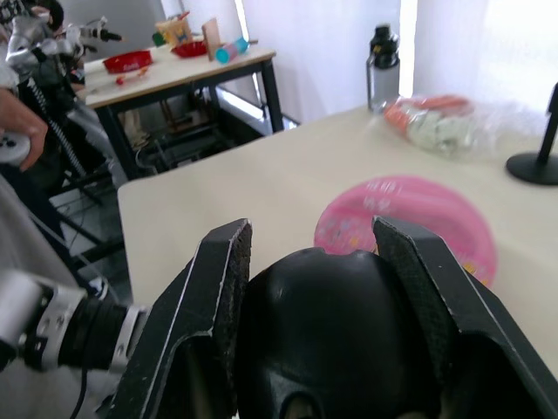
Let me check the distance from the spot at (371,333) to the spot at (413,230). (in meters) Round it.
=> Just about 0.03m.
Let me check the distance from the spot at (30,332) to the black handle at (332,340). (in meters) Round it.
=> Just about 0.31m.
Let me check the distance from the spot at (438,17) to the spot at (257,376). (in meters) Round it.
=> Just about 0.96m.
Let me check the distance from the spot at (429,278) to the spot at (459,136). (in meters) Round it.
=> Just about 0.63m.
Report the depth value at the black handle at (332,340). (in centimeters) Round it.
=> I'd say 6cm.
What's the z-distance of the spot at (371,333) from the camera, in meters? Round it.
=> It's 0.06m away.
